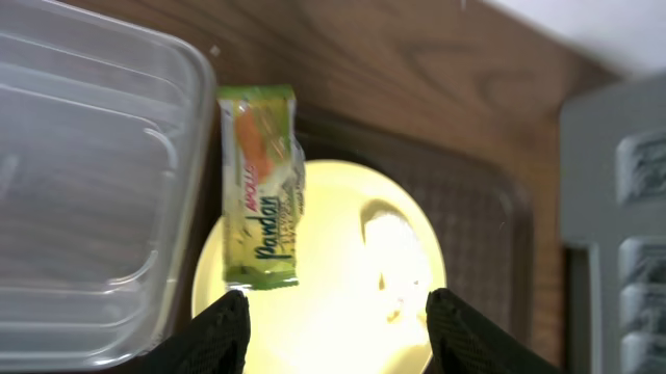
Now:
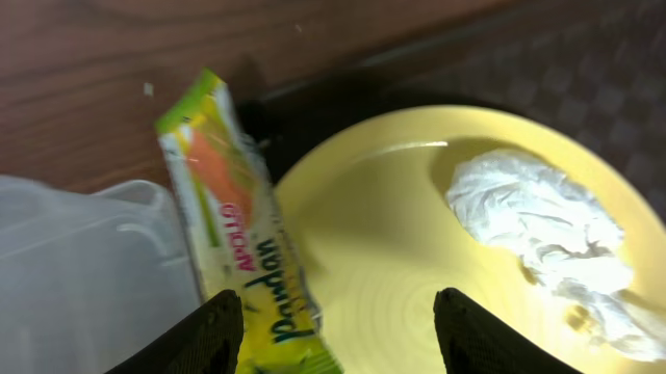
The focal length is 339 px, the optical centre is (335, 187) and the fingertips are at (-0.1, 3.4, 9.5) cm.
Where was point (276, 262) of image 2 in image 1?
[273, 211]
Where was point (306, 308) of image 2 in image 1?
[288, 242]
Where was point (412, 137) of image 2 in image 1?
[363, 185]
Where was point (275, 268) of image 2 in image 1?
[270, 215]
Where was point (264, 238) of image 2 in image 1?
[269, 195]
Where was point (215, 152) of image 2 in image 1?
[257, 130]
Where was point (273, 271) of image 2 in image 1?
[268, 216]
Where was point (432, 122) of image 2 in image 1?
[377, 183]
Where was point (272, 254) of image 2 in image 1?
[271, 205]
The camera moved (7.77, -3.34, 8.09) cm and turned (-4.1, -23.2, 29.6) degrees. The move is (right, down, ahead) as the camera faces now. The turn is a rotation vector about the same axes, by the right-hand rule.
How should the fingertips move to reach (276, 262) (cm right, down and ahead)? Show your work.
Match in image 1: (273, 211)
Lens distortion: small
Without the rotation = (273, 211) rotated by (4.1, 23.2, -29.6) degrees = (420, 180)
Shift in x = 420 - 276 = 144 px
Pixels from centre = 420 - 335 = 85 px
Depth = (focal length * move right - pixels from centre * move ahead) / shift = (339 * 7.77 - 85 * 8.09) / 144 = (2634.03 - 687.65) / 144 = 1946.38 / 144 = 13.5 cm
Right of the camera = (x - centre x) * depth / focal length = (276 - 335) * 13.5 / 339 = -2.3 cm
Down from the camera = (y - centre y) * depth / focal length = (262 - 187) * 13.5 / 339 = 3.0 cm
Offset = (right, down, depth) - fingertips = (-2.3, 3.0, 13.5) - (-0.1, 3.4, 9.5) = (-2.2, -0.4, 4.0) cm
Between the fingers? no
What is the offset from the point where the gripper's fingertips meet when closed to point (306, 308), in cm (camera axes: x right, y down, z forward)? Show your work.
Match in image 1: (288, 242)
Lens distortion: small
Without the rotation = (288, 242) rotated by (4.1, 23.2, -29.6) degrees = (450, 200)
Shift in x = 450 - 306 = 144 px
Pixels from centre = 450 - 335 = 115 px
Depth = (focal length * move right - pixels from centre * move ahead) / shift = (339 * 7.77 - 115 * 8.09) / 144 = (2634.03 - 930.35) / 144 = 1703.68 / 144 = 11.8 cm
Right of the camera = (x - centre x) * depth / focal length = (306 - 335) * 11.8 / 339 = -1.0 cm
Down from the camera = (y - centre y) * depth / focal length = (308 - 187) * 11.8 / 339 = 4.2 cm
Offset = (right, down, depth) - fingertips = (-1.0, 4.2, 11.8) - (-0.1, 3.4, 9.5) = (-0.9, 0.8, 2.3) cm
Between the fingers? no
